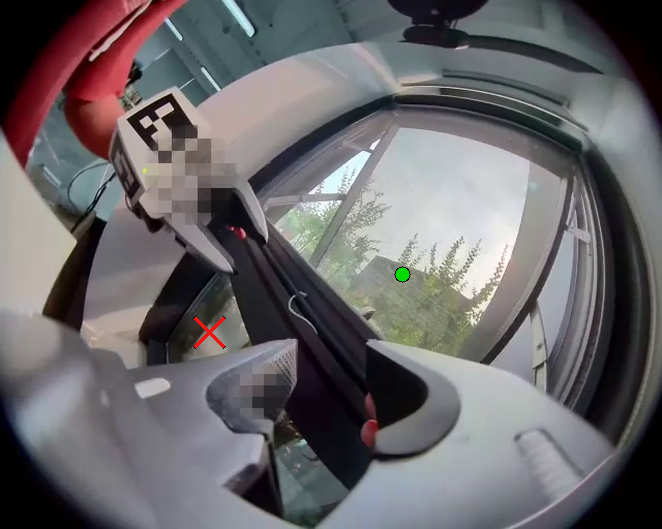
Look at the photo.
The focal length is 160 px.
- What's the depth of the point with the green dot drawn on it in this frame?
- The range from the camera to the point with the green dot drawn on it is 0.453 m.
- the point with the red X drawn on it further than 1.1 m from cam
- No.
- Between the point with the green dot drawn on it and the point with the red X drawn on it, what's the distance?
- Measured in 3D, the distance from the point with the green dot drawn on it to the point with the red X drawn on it is 0.819 m.
